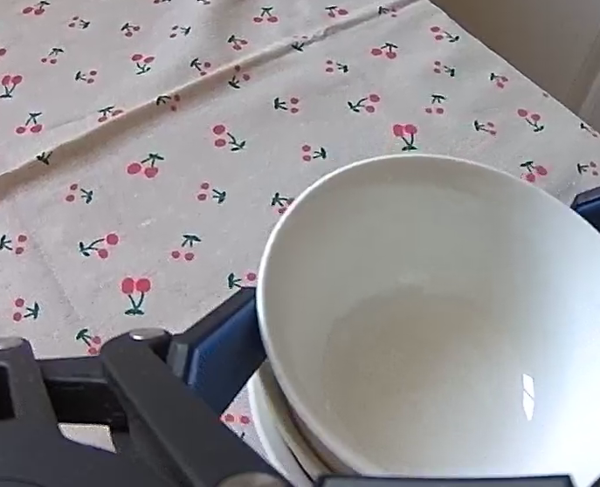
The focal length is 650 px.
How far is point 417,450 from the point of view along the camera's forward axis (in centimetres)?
15.7

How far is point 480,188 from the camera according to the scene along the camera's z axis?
18.7 cm

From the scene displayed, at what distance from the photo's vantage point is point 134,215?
0.908ft

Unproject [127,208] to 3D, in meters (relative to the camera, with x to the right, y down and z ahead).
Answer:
(-0.076, -0.014, 0.279)

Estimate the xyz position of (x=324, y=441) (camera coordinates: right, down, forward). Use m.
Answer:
(0.004, 0.041, 0.130)

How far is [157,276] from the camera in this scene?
261mm

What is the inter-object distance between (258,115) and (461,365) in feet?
0.596

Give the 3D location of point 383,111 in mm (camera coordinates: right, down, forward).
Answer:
(42, -67, 323)

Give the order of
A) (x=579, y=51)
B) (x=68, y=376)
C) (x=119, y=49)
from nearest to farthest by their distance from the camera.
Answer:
(x=68, y=376) → (x=119, y=49) → (x=579, y=51)

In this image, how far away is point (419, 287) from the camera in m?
0.190

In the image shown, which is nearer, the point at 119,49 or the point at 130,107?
the point at 130,107

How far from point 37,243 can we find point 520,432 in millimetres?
203

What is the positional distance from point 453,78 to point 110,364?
11.37 inches

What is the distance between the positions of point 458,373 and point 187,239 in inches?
5.42

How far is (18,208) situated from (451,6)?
2.381 feet

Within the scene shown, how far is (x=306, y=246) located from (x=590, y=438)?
8.8 cm

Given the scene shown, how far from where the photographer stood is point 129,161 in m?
0.292

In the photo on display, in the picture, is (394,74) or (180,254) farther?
(394,74)

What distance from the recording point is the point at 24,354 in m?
0.099

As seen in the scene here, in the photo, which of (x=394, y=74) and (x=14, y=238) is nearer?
(x=14, y=238)

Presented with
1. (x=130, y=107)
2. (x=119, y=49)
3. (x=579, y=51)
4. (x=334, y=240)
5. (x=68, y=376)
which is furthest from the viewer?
(x=579, y=51)

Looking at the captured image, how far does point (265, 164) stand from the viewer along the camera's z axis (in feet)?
0.979

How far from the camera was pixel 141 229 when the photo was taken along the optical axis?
27.3cm
